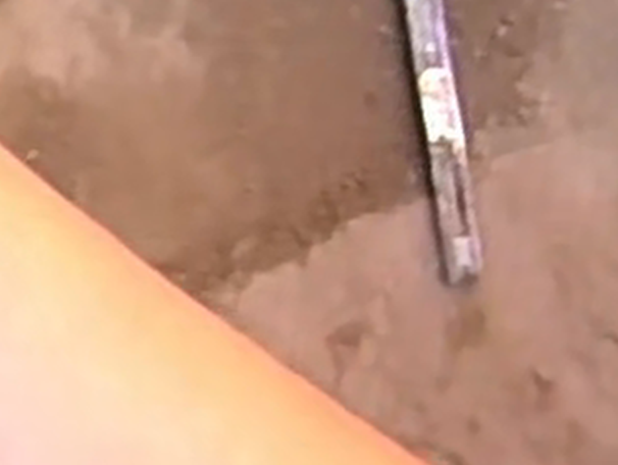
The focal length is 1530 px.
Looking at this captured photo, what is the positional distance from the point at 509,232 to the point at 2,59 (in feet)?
0.53

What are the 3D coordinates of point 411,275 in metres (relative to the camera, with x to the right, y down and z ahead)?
(0.031, 0.013, 0.470)

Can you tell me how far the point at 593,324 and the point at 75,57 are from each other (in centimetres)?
17.7

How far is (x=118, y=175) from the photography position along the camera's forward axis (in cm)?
46.3

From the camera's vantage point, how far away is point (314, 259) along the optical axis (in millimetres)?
472

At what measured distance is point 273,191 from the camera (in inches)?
18.39

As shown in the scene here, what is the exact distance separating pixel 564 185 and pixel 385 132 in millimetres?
57

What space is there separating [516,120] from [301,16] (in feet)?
0.24

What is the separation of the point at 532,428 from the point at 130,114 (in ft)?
0.52

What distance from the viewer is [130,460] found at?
17.9 cm

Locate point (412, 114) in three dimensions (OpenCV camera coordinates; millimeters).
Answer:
(31, -35, 460)

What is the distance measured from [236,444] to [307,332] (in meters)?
0.29

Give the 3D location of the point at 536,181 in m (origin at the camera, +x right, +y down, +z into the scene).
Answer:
(0.069, -0.016, 0.466)

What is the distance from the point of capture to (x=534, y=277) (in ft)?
1.55

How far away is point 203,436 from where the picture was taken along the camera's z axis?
183mm

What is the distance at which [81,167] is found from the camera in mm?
463

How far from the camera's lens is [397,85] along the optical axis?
45.9 cm

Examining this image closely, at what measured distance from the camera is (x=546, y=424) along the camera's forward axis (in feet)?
1.58
